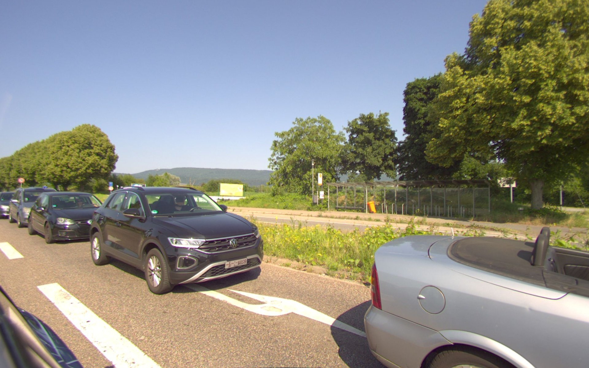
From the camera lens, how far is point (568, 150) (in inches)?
680

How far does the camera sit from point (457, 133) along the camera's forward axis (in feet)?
61.2

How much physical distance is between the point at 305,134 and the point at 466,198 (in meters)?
17.7

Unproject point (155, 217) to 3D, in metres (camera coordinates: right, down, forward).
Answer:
(-2.13, 0.53, 4.86)

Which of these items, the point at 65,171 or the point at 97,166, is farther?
the point at 97,166

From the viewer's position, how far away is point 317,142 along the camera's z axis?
3440 cm

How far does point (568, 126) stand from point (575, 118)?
2.23 feet

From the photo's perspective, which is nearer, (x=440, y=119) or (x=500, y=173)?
(x=440, y=119)

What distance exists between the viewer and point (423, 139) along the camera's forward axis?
1123 inches

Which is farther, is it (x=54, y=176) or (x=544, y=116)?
(x=54, y=176)

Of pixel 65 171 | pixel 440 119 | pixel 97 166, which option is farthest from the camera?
pixel 97 166

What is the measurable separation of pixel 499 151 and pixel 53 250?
25341mm

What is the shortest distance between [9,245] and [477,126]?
22.2 metres

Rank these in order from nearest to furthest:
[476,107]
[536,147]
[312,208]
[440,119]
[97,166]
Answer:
[536,147]
[476,107]
[440,119]
[312,208]
[97,166]

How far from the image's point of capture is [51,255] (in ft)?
23.3

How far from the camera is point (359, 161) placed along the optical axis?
32.7 meters

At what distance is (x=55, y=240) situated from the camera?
8498mm

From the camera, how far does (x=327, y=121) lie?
34366 millimetres

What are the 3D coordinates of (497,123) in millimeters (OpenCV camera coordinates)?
(11636, -3257, 17132)

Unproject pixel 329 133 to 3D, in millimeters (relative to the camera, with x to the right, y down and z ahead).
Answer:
(4413, -5357, 34370)

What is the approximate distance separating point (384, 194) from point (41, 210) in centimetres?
2868

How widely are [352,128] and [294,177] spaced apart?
834 cm

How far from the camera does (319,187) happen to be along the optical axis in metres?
33.0
